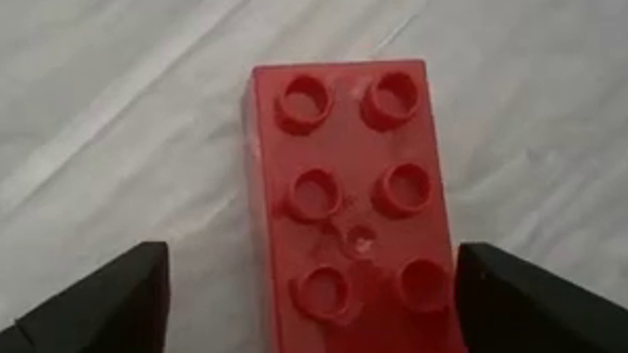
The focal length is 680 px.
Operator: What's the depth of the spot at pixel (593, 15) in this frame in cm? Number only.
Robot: 16.1
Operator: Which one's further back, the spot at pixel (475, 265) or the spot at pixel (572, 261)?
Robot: spot at pixel (572, 261)
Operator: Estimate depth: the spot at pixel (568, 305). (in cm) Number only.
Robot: 8.5
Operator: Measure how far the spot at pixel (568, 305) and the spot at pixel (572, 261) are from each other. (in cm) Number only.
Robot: 6.8
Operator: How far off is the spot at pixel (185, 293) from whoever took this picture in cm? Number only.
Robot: 13.0
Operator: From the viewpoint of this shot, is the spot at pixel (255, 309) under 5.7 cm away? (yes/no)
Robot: no
